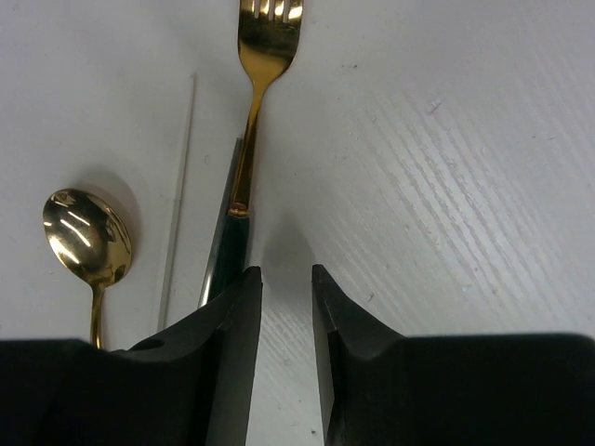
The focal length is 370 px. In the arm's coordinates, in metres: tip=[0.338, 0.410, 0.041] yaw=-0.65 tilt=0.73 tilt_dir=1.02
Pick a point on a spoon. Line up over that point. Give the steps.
Spoon: at (87, 236)
Where the gripper would land: (289, 267)
Gap right in the picture ≈ -0.084 m
Gap up in the picture ≈ 0.016 m
Picture right, in the arm's axes = (cos(yaw), sin(yaw)) = (cos(-0.65), sin(-0.65)) = (0.796, -0.605)
Picture up, in the arm's axes = (-sin(yaw), cos(yaw)) = (0.605, 0.796)
Move = gap right × picture right + gap up × picture up = -0.084 × (0.796, -0.605) + 0.016 × (0.605, 0.796) = (-0.057, 0.064) m
Goal = tip + move = (0.338, 0.410) + (-0.057, 0.064) = (0.281, 0.474) m
Distance to move = √((-0.057)² + 0.064²) = 0.086 m
Lined up before the move (within 0.02 m)? 0.086 ≥ 0.02, so no
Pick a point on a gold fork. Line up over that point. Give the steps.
Gold fork: at (270, 22)
Where the gripper would land: (289, 267)
Gap right in the picture ≈ -0.005 m
Gap up in the picture ≈ 0.096 m
Picture right, in the arm's axes = (cos(yaw), sin(yaw)) = (cos(-0.65), sin(-0.65)) = (0.796, -0.605)
Picture up, in the arm's axes = (-sin(yaw), cos(yaw)) = (0.605, 0.796)
Move = gap right × picture right + gap up × picture up = -0.005 × (0.796, -0.605) + 0.096 × (0.605, 0.796) = (0.054, 0.079) m
Goal = tip + move = (0.338, 0.410) + (0.054, 0.079) = (0.392, 0.489) m
Distance to move = √(0.054² + 0.079²) = 0.096 m
Lined up before the move (within 0.02 m)? 0.096 ≥ 0.02, so no
